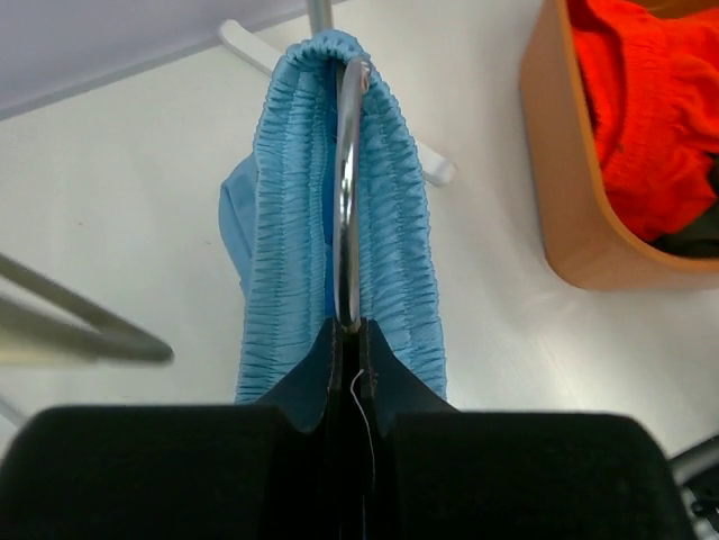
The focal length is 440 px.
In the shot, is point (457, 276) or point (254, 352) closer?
point (254, 352)

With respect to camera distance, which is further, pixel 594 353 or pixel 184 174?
pixel 184 174

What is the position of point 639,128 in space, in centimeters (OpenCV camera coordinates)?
(25.3, -13.2, 39.3)

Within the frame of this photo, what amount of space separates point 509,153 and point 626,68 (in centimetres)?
17.6

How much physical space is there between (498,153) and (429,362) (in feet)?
1.511

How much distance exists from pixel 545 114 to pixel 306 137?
377mm

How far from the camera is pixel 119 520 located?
0.097 feet

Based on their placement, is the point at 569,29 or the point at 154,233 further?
the point at 154,233

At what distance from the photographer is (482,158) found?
54.7 centimetres

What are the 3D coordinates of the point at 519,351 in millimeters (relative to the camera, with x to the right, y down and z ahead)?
(175, 86, 483)

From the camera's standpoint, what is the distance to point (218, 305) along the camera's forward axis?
49.7 centimetres

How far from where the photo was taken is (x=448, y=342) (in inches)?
19.14

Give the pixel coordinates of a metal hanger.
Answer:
(349,191)

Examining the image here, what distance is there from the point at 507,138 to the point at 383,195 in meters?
0.450

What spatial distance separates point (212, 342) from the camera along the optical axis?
0.486 metres

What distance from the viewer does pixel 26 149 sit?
55.1cm

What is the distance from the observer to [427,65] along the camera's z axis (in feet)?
1.918

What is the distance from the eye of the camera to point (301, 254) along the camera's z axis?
175mm
